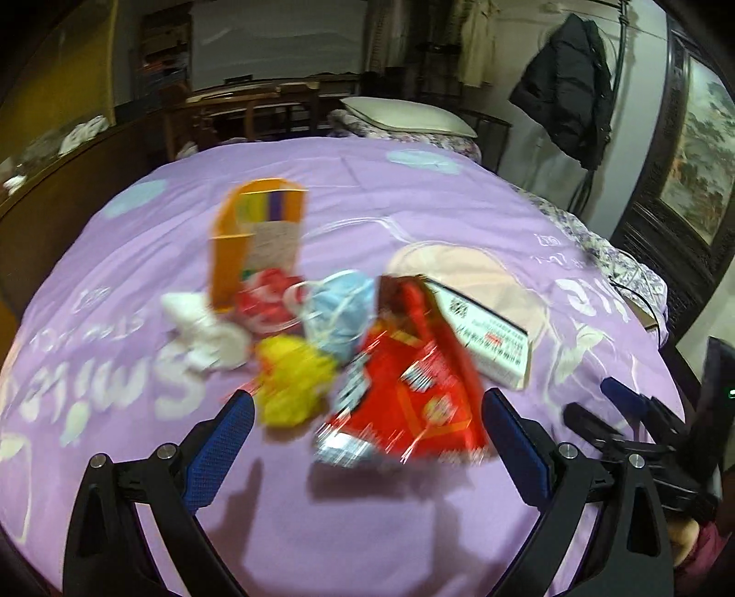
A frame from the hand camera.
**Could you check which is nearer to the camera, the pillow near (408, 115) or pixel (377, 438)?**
pixel (377, 438)

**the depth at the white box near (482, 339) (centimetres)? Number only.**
18.1

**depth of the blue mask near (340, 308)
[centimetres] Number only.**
17.1

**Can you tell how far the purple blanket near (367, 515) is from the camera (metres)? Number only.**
0.124

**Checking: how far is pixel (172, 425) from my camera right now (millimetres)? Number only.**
140

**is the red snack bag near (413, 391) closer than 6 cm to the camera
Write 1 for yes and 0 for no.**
0

